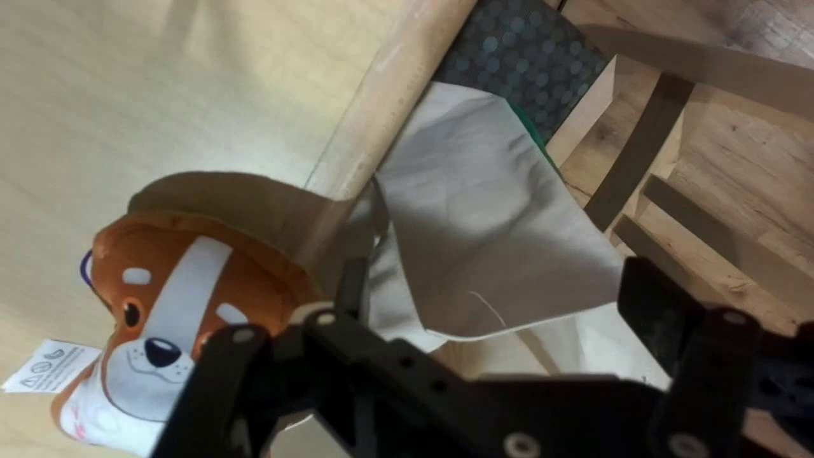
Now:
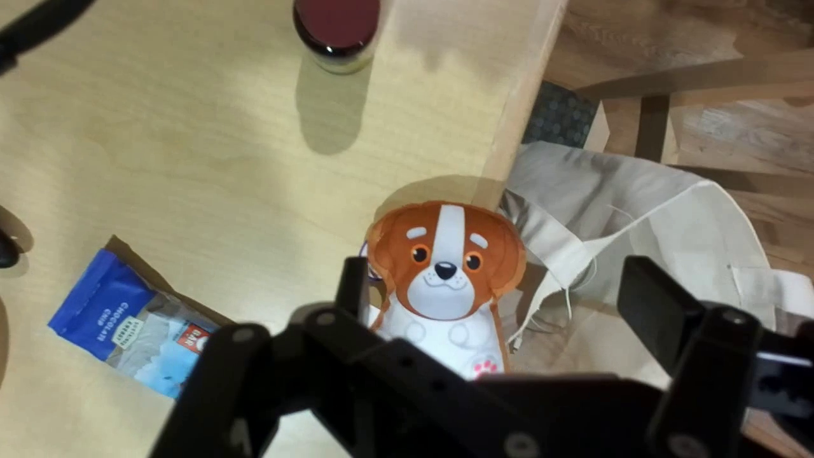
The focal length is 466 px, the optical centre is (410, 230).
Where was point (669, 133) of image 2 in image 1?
[675, 135]
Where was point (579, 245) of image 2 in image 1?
[421, 331]
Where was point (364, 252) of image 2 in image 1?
[88, 266]
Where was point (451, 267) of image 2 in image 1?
[172, 350]
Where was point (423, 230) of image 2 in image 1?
[147, 277]
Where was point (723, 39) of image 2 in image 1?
out of view
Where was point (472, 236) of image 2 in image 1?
[220, 308]
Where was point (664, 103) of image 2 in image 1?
[685, 92]
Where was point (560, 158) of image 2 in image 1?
[505, 142]
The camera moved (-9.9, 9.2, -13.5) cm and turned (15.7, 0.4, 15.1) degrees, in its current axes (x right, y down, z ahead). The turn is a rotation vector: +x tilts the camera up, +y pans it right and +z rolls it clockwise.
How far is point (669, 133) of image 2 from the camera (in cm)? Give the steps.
In image 1: (675, 135)
Lens distortion: small
With the camera's turn undone = (675, 135) rotated by (-15.7, -0.4, -15.1) degrees = (645, 200)
Parallax in y = 200 - 133 = 67 px
Pixels from centre = 200 - 230 = -30 px
Depth = (focal length * move down - pixels from centre * move ahead) / parallax = (466 * 9.2 - (-30) * (-13.5)) / 67 = (4287.2 - 405) / 67 = 3882.2 / 67 = 57.9 cm
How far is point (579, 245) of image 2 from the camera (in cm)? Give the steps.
In image 1: (421, 331)
Lens distortion: small
With the camera's turn undone = (421, 331) rotated by (-15.7, -0.4, -15.1) degrees = (465, 468)
Parallax in y = 468 - 245 = 223 px
Pixels from centre = 468 - 230 = 238 px
Depth = (focal length * move down - pixels from centre * move ahead) / parallax = (466 * 9.2 - 238 * (-13.5)) / 223 = (4287.2 - (-3213)) / 223 = 7500.2 / 223 = 33.6 cm
